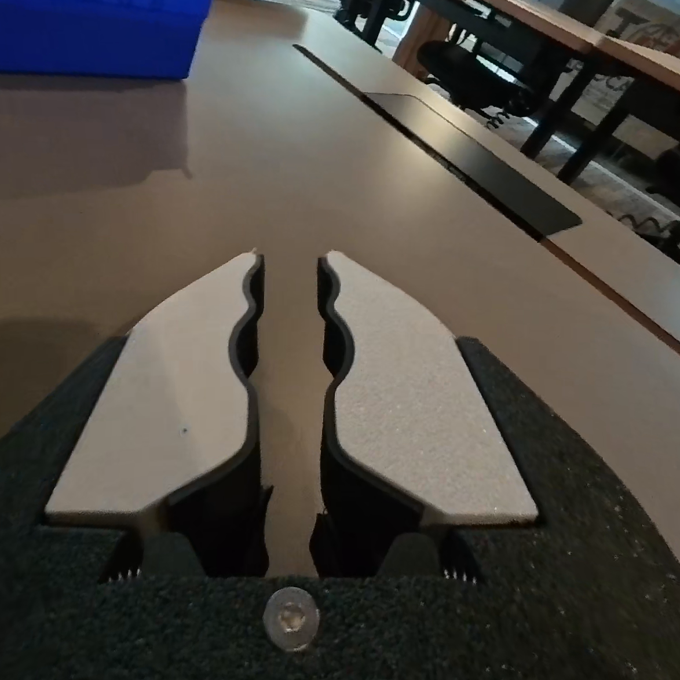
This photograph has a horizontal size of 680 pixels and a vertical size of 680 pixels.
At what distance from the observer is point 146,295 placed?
0.209m

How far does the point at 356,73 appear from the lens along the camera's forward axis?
1.792ft

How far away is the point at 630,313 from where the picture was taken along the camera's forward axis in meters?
0.389

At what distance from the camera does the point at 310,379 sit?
21.7 cm

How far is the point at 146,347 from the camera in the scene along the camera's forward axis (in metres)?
0.088

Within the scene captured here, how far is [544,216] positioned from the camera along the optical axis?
0.459 metres

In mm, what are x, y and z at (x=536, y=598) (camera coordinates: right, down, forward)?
(22, 29, 59)

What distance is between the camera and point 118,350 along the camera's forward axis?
0.284 feet

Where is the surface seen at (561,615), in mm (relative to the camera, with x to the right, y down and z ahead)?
(24, 30, 58)

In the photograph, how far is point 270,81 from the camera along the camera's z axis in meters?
0.432

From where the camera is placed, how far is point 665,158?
197.1cm

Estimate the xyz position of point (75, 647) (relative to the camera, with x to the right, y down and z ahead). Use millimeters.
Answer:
(-27, 30, 47)
